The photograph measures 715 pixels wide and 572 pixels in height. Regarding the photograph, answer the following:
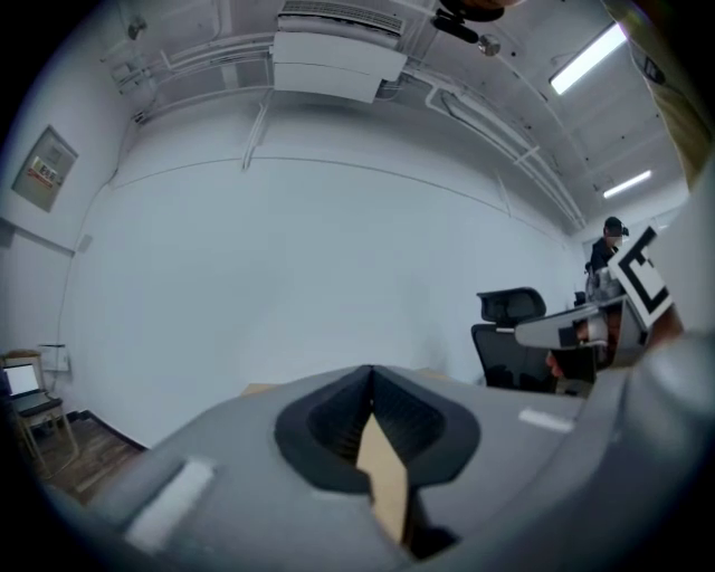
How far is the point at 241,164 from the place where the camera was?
2.694 ft

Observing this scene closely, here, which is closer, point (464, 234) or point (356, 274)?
point (356, 274)

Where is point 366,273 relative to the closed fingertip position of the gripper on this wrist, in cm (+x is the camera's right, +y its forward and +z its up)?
(2.8, 78.5, 11.6)

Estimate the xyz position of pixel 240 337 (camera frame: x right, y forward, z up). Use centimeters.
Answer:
(-56.9, 68.7, -25.4)

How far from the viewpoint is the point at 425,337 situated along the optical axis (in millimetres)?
917

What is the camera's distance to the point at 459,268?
42.14 inches

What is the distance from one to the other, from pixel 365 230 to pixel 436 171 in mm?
937

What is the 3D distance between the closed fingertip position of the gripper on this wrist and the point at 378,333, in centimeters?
77.6

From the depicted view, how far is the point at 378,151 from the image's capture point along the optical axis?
1.089 meters

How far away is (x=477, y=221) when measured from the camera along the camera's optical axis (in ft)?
4.015

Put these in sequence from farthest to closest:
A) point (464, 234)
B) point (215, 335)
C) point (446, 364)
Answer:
point (464, 234) → point (446, 364) → point (215, 335)

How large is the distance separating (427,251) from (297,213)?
808 millimetres

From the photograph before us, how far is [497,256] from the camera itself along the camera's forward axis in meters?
1.223

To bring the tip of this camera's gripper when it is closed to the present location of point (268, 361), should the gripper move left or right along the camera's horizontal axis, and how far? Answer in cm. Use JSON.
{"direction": "left", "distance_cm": 44.1}

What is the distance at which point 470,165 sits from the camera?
1.395m

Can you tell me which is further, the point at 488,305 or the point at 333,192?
the point at 333,192

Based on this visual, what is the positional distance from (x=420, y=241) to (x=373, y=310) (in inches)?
21.03

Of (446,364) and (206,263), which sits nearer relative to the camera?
(206,263)

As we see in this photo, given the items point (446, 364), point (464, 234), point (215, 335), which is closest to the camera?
point (215, 335)

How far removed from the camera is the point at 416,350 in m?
0.892

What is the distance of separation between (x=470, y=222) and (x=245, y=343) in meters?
1.730

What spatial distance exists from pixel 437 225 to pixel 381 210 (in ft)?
1.381

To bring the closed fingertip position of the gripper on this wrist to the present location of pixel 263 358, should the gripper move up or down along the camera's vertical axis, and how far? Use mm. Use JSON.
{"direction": "down", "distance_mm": 295}

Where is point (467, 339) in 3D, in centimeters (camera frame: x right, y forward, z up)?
(72.3, 99.7, -36.7)

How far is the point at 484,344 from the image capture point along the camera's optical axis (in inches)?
29.09

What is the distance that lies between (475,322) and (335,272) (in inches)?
39.65

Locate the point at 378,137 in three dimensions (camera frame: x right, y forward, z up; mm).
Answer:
(147, 1124, 1209)
